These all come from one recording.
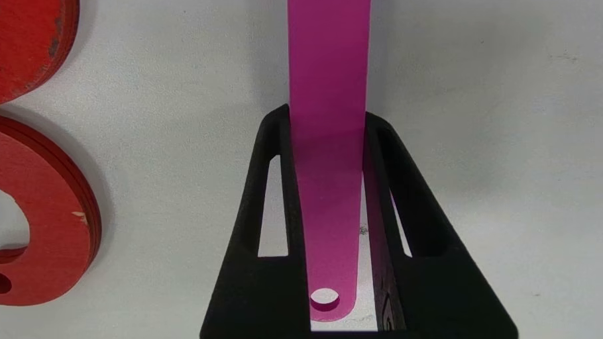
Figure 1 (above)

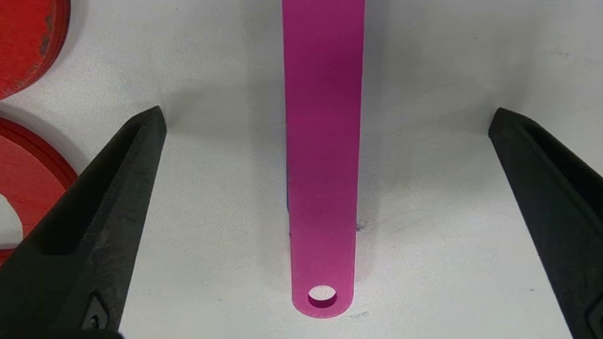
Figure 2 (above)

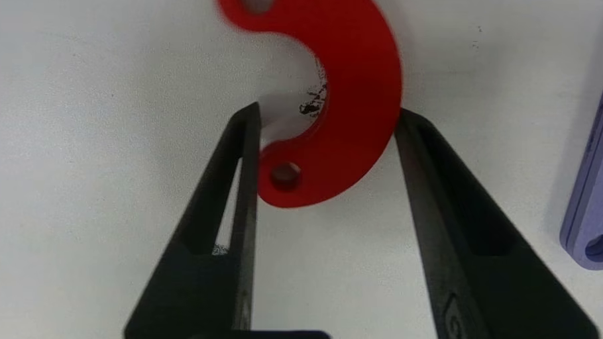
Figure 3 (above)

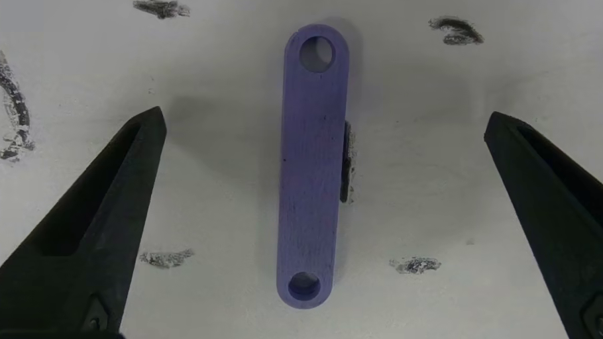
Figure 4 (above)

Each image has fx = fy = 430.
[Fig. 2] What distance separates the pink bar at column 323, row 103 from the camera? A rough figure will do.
The pink bar at column 323, row 103 sits about 0.11 m away.
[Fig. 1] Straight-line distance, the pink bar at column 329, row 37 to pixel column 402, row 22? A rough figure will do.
roughly 0.03 m
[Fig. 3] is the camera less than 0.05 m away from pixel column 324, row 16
no
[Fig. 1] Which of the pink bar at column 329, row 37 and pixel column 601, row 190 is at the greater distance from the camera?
I think pixel column 601, row 190.
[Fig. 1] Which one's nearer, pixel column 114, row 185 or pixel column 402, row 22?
Pixel column 402, row 22 is closest.
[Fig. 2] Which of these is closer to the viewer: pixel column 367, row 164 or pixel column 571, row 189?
Pixel column 571, row 189 sits closer.
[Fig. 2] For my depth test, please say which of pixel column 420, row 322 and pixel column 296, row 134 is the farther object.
The farther one is pixel column 420, row 322.
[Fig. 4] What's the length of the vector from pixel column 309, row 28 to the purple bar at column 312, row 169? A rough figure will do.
I get 0.04 m.
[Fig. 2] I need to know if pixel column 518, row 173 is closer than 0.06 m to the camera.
no
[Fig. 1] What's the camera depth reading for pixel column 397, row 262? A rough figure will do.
The camera is 0.08 m from pixel column 397, row 262.
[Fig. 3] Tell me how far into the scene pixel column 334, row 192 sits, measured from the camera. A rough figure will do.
It's 0.12 m away.
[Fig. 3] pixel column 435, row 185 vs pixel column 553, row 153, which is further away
Probably pixel column 553, row 153.
